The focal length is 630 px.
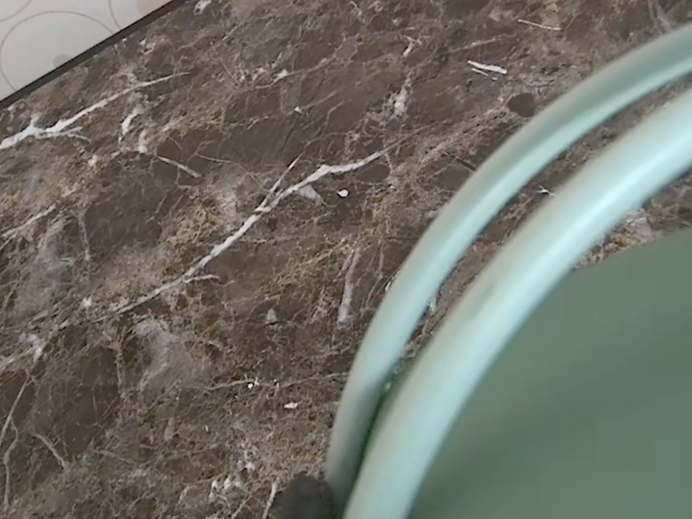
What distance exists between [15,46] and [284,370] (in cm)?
36.6

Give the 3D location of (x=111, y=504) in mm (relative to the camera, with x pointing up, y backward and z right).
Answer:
(-127, -388, -134)

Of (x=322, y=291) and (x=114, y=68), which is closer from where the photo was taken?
(x=322, y=291)

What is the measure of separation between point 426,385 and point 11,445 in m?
0.428

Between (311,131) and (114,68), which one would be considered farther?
(114,68)

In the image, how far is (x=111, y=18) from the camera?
1.734 feet

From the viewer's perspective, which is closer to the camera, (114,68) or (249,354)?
(249,354)

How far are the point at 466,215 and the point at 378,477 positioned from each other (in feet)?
0.119

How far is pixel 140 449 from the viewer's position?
1.285 ft

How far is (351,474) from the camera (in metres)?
0.084

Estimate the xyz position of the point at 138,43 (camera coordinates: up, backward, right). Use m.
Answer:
(0.166, -0.499, -0.170)

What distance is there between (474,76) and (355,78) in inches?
3.20

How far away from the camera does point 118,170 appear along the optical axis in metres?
0.465

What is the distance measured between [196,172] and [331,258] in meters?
0.123

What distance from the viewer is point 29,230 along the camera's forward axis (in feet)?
1.556

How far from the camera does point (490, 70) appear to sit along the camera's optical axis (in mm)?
391

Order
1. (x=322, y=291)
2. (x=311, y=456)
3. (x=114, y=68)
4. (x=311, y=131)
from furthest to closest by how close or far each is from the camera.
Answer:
(x=114, y=68), (x=311, y=131), (x=322, y=291), (x=311, y=456)

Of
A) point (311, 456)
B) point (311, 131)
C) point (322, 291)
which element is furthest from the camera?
point (311, 131)

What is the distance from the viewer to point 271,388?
37.6 centimetres

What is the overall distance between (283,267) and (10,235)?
0.754ft

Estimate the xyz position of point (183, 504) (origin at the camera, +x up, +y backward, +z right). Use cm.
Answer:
(-12.2, -37.4, -9.0)

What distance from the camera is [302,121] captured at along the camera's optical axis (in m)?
0.424

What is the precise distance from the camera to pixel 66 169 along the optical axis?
0.481m
